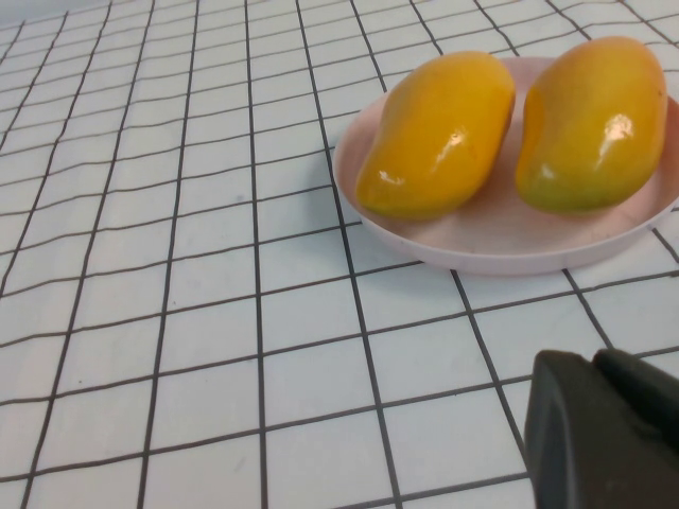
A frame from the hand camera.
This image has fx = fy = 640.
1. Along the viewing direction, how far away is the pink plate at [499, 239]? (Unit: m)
0.314m
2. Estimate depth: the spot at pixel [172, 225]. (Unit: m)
0.372m
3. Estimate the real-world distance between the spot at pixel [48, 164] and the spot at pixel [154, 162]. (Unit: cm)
8.2cm
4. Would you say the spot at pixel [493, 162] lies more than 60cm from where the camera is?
nope
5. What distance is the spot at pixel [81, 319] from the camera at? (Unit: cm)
32.6cm
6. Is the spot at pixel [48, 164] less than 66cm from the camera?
yep
